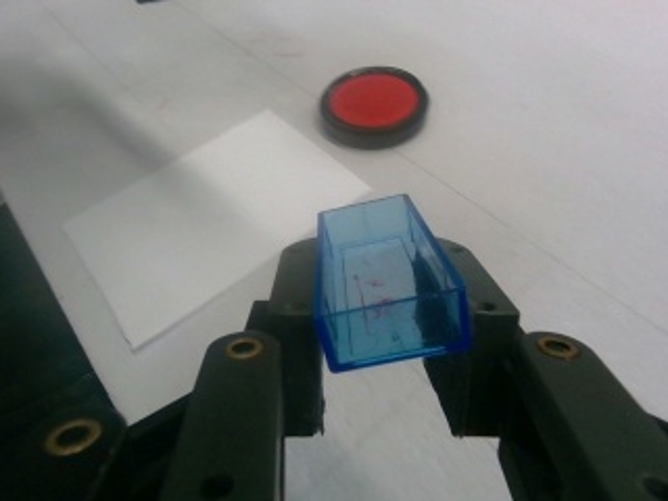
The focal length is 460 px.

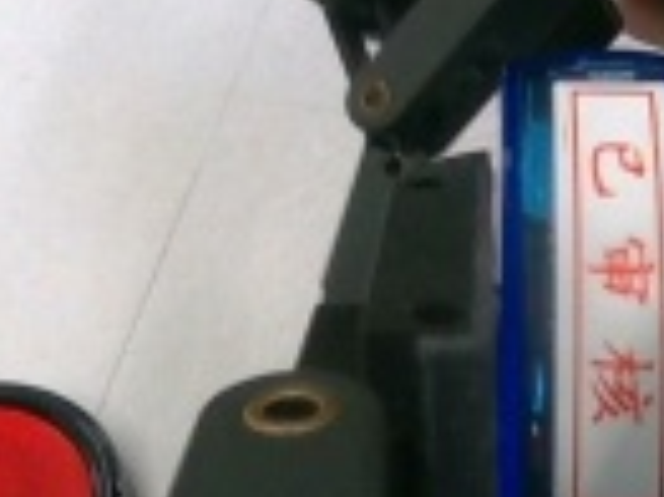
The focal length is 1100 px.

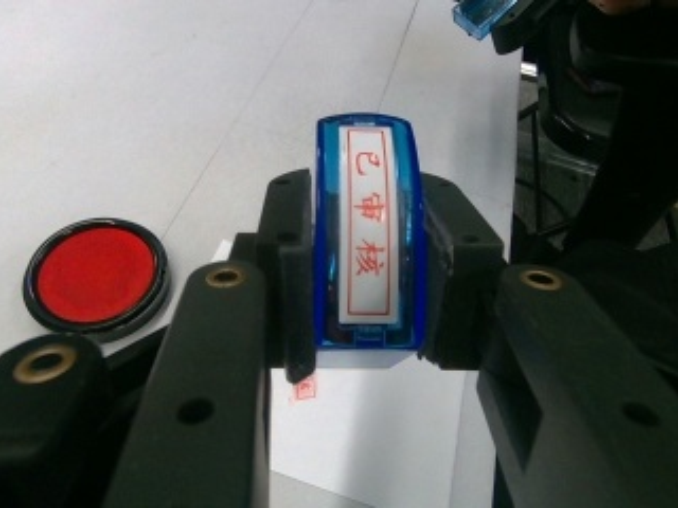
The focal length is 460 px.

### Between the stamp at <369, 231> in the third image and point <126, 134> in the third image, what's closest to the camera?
The stamp at <369, 231> in the third image

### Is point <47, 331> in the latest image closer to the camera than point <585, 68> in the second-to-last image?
No

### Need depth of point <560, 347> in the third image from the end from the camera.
0.072 m

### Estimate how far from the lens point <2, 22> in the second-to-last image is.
0.363 m

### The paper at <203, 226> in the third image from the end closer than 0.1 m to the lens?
No

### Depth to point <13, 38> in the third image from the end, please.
0.393 m

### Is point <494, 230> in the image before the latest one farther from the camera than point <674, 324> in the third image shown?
No

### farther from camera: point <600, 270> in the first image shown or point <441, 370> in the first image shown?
Point <600, 270> in the first image shown

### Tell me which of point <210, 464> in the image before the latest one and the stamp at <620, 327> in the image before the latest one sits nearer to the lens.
Point <210, 464> in the image before the latest one

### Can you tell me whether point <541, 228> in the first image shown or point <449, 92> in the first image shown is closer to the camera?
Point <541, 228> in the first image shown

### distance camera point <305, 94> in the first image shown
0.316 m

